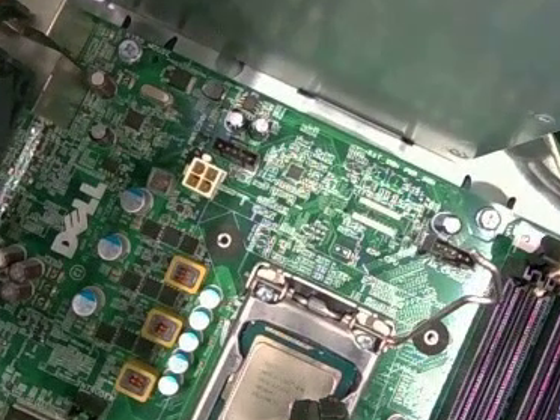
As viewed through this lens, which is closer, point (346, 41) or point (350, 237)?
point (346, 41)

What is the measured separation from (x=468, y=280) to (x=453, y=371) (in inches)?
1.19

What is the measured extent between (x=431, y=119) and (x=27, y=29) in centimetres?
12.0

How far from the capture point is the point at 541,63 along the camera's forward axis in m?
0.11

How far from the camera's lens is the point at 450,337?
0.20 metres

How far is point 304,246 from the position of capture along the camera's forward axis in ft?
0.66

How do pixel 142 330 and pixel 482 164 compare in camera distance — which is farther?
pixel 482 164

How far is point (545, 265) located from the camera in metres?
0.18

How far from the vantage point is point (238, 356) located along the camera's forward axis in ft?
0.63

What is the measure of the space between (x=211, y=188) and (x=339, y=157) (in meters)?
0.04

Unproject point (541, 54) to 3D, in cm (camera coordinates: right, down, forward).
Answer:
(4.8, -2.8, 10.7)

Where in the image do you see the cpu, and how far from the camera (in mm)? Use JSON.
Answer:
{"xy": [271, 389], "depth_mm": 191}

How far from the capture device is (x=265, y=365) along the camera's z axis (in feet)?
0.63

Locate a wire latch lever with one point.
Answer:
[455, 303]

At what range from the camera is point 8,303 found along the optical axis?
0.20 meters

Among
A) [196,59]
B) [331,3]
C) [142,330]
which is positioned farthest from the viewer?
[196,59]

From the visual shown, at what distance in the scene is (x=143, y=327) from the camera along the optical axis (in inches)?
7.45

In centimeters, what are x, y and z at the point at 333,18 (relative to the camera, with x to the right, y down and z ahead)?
(1.2, -4.4, 13.5)

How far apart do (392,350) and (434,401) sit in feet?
0.07
